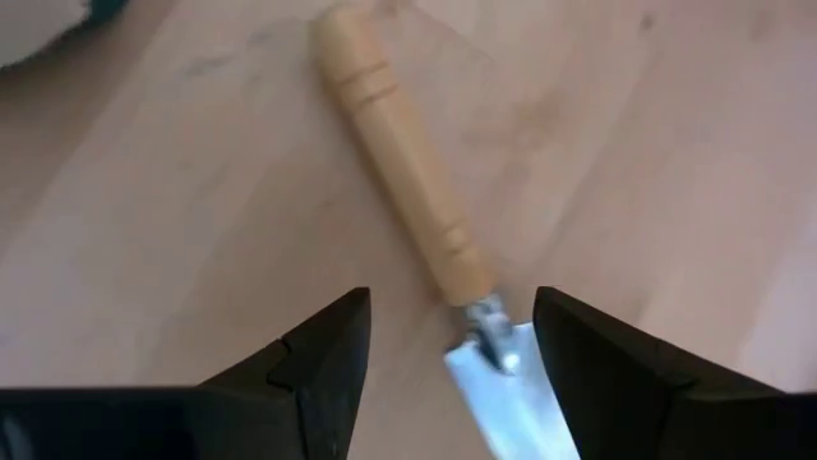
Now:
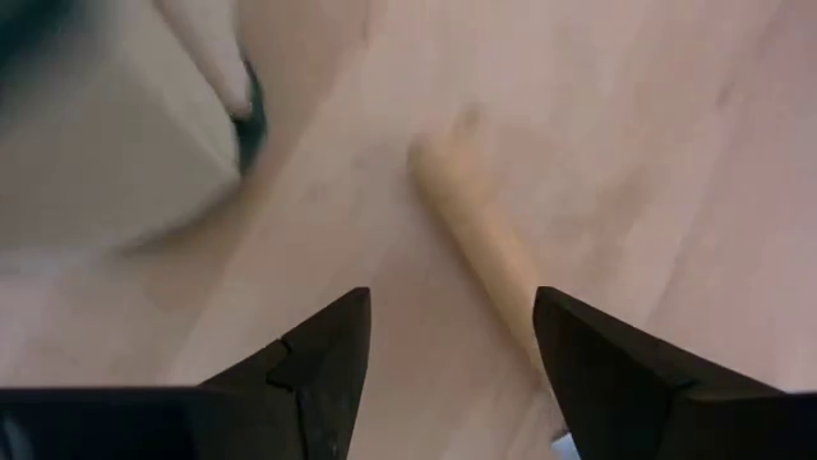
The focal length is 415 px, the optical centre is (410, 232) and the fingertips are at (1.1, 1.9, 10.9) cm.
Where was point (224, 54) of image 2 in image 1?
out of view
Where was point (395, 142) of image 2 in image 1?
[298, 19]
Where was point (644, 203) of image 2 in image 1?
[555, 125]
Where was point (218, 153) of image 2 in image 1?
out of view
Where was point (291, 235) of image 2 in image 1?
[167, 112]
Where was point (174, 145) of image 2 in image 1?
out of view
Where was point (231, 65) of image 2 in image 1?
out of view
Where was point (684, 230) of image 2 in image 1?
[590, 158]
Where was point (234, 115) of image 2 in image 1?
out of view
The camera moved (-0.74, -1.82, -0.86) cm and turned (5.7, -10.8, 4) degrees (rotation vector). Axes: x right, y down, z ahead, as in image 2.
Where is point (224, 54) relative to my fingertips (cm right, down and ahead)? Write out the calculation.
In image 1: out of view, so can't triangulate
Estimated depth ≈ 11.6 cm
Right of the camera = (x - centre x) · depth / focal length = (224 - 410) · 11.6 / 415 = -5.2 cm
Down from the camera = (y - centre y) · depth / focal length = (54 - 232) · 11.6 / 415 = -5.0 cm
From the fingertips = (right, down, depth) - fingertips = (-5.2, -5.0, 11.6) - (1.1, 1.9, 10.9) = (-6.3, -6.9, 0.7) cm
Would closing now pinch that exact spot? no
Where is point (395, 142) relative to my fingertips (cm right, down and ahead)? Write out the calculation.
In image 1: (298, 19)
Lens distortion: small
With the camera's turn undone = (298, 19) rotated by (-5.7, 10.8, -4) degrees = (370, 80)
Parallax in y = 80 - 142 = -62 px
Pixels from centre = 80 - 232 = -152 px
Depth = (focal length · move down - pixels from centre · move ahead) / parallax = (415 · (-1.82) - (-152) · (-0.86)) / (-62) = (-755.3 - 130.72) / (-62) = -886.02 / (-62) = 14.3 cm
Right of the camera = (x - centre x) · depth / focal length = (395 - 410) · 14.3 / 415 = -0.5 cm
Down from the camera = (y - centre y) · depth / focal length = (142 - 232) · 14.3 / 415 = -3.1 cm
From the fingertips = (right, down, depth) - fingertips = (-0.5, -3.1, 14.3) - (1.1, 1.9, 10.9) = (-1.6, -5.0, 3.4) cm
Would closing now pinch that exact spot? no
